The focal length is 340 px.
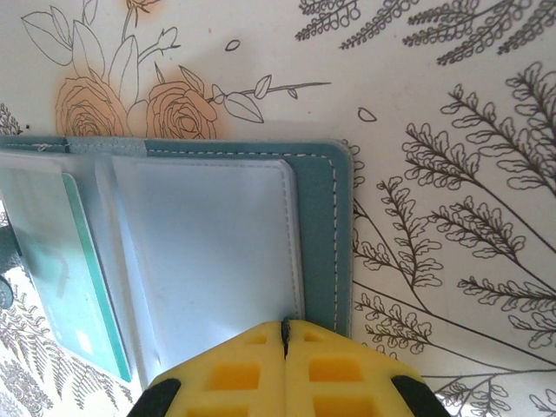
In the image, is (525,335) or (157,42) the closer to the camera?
(525,335)

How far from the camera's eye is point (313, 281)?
0.279 feet

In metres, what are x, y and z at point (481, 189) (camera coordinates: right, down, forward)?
(0.039, -0.004, 0.065)

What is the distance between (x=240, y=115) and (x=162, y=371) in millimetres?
104

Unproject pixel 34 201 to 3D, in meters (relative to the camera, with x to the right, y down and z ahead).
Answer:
(-0.092, -0.003, 0.125)

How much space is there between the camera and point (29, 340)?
207 mm

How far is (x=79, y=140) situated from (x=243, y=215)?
0.235ft

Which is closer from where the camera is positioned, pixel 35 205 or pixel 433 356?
pixel 433 356

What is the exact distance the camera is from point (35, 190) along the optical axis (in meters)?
0.123

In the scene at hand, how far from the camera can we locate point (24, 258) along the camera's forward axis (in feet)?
0.490

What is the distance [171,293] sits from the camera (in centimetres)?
10.8

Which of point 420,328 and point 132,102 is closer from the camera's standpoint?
point 420,328

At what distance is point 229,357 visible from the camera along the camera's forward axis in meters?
0.071

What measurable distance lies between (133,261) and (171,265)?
0.060 ft

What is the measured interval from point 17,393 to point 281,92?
0.315m

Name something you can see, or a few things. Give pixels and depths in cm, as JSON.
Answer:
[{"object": "card holder", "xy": [208, 251], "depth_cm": 9.4}, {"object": "green card", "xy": [51, 261], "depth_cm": 13.5}, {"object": "bench", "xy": [452, 131], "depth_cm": 6.4}]

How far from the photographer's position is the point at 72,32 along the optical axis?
4.08 inches

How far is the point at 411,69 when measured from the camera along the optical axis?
6.4 centimetres
